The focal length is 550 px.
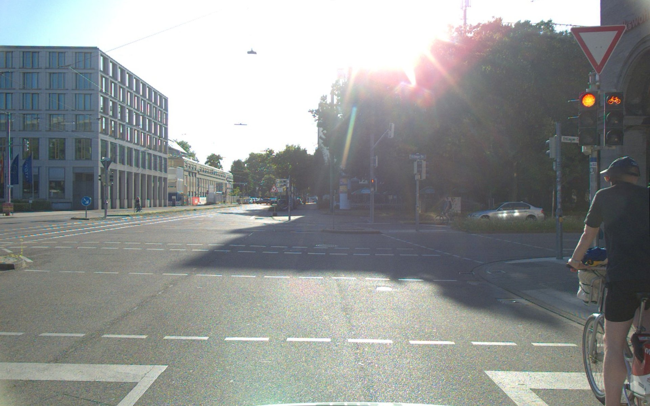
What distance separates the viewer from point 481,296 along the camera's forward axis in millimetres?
9537

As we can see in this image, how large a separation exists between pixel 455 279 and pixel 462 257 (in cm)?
443

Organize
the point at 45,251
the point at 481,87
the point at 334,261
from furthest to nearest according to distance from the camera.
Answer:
1. the point at 481,87
2. the point at 45,251
3. the point at 334,261

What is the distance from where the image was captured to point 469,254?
16.5 m

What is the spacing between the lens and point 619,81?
539 inches

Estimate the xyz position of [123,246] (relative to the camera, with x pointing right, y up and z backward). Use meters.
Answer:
(-6.53, -1.41, -17.28)

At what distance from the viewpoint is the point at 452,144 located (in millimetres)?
42713

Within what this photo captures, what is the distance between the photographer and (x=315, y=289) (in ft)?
32.4

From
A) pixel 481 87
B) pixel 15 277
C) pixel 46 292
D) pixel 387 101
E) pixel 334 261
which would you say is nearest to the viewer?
pixel 46 292

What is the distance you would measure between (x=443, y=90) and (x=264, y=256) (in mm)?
36098

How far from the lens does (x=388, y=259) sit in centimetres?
1499

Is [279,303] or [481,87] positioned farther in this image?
[481,87]

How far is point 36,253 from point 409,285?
1038 cm

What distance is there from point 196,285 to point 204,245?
8162 mm

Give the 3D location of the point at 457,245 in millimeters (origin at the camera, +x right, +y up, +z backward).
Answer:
(4495, -1526, -19250)

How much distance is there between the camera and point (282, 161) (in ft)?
254

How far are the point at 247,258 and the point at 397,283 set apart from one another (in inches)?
204

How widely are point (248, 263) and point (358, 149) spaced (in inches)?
1452

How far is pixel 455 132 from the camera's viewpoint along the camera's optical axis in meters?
41.7

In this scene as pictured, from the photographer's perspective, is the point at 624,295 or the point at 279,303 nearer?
the point at 624,295

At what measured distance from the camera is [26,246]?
1723 centimetres

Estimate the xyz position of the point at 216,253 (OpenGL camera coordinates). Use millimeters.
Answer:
(-3246, -1460, -15568)
